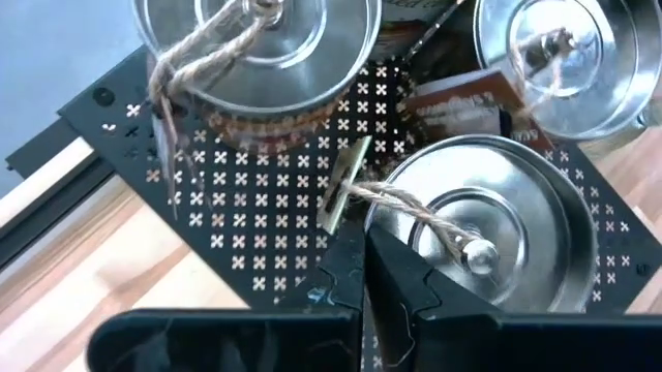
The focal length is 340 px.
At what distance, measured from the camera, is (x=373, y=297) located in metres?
0.090

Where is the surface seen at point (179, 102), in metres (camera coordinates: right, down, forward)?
(-0.045, -0.026, 0.098)

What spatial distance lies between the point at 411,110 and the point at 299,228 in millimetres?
87

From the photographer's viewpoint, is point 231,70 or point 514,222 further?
point 514,222

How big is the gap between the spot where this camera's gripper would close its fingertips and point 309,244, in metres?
0.078

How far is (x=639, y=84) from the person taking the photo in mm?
120

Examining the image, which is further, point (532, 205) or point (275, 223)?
point (275, 223)

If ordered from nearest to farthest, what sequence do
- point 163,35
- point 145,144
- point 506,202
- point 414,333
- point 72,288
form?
point 414,333 → point 163,35 → point 506,202 → point 145,144 → point 72,288

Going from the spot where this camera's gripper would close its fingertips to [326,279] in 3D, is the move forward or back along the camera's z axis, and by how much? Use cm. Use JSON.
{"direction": "back", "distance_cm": 4.0}

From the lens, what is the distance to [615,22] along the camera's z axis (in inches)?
4.82

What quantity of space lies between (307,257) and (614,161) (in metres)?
0.397

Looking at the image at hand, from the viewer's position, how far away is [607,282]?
21.3cm

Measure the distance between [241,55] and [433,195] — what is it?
0.071 metres

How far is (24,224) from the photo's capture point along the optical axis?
0.897 ft

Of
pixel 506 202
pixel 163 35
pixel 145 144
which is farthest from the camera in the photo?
pixel 145 144

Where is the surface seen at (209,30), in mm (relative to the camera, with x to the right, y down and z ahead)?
(-33, -43, 90)

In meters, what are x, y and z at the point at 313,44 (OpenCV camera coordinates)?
(-0.006, -0.042, 0.096)

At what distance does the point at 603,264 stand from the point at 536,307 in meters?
0.150

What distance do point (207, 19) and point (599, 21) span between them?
0.135 meters

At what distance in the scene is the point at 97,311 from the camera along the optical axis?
28.5cm

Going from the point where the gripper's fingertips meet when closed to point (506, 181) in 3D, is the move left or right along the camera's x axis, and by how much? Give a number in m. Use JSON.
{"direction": "right", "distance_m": 0.047}

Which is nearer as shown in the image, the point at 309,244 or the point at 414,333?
the point at 414,333

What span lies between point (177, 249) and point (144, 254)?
0.091 ft

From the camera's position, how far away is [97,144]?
168 millimetres

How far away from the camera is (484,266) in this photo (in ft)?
0.354

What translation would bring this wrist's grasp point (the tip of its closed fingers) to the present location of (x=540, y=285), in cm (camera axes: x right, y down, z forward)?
(5.9, 1.3, 0.1)

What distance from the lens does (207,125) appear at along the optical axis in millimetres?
175
